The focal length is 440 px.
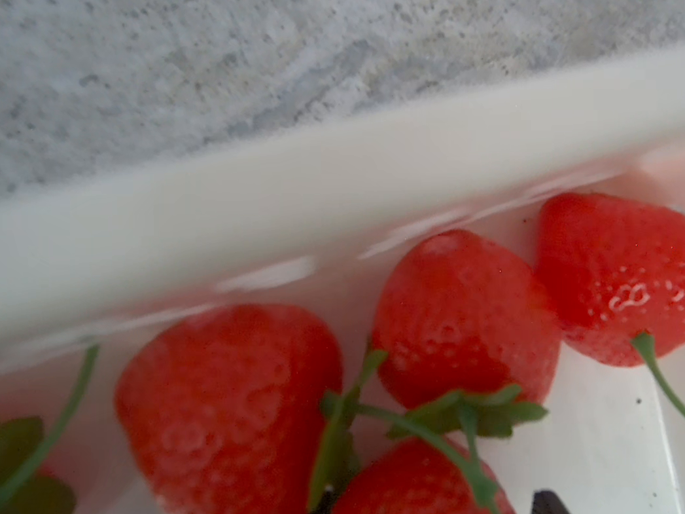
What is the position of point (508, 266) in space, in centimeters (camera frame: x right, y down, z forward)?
(3.5, 0.2, 8.6)

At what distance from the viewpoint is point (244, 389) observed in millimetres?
81

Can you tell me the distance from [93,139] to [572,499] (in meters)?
0.145

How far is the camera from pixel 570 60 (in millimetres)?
116

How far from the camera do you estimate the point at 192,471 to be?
0.265ft

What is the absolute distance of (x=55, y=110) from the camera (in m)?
0.106

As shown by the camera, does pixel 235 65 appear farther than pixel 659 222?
Yes

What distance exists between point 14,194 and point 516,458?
128 millimetres

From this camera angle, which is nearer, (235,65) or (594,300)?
(594,300)

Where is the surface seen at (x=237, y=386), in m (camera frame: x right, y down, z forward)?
(-0.017, 0.021, 0.081)

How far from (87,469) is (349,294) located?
63 mm

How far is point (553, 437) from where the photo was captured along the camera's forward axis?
0.369 ft

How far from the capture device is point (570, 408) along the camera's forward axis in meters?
0.113

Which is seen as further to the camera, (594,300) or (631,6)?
(631,6)

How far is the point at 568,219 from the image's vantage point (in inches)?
3.66

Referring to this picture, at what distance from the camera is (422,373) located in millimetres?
82

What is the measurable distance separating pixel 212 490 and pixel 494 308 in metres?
0.058
